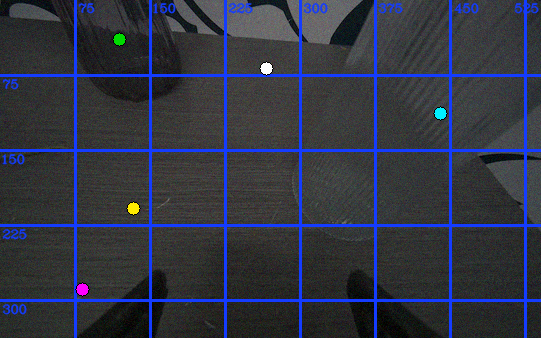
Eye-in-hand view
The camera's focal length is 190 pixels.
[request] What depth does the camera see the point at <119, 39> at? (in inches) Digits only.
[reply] 7.1
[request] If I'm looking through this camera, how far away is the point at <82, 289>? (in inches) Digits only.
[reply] 4.8
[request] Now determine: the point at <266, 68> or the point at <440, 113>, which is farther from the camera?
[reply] point at <266, 68>
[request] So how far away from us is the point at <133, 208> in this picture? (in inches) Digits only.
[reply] 6.0
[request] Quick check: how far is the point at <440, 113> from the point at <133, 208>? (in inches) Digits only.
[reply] 7.8
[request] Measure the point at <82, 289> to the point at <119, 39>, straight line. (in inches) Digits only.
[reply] 7.9
